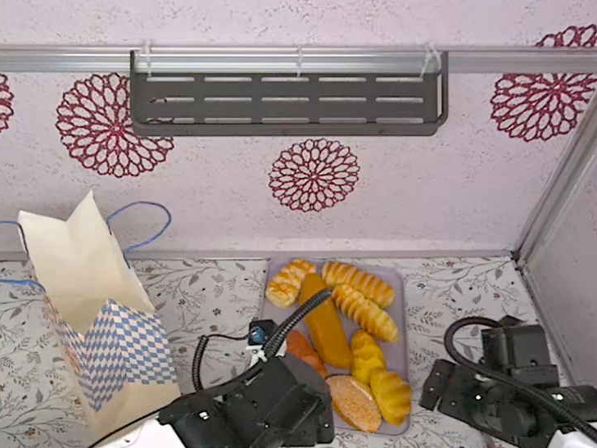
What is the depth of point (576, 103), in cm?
103.6
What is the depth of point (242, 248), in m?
1.275
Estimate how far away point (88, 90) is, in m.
1.009
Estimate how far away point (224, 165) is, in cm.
113.0
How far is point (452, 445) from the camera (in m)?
0.972
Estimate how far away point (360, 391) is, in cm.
97.9
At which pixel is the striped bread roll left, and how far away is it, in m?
(283, 290), 1.128 m
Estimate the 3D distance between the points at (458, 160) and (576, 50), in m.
0.243
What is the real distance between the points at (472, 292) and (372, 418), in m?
0.398
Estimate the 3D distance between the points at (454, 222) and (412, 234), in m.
0.084
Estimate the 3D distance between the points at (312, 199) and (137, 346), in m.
0.526
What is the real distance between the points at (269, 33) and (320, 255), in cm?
48.0
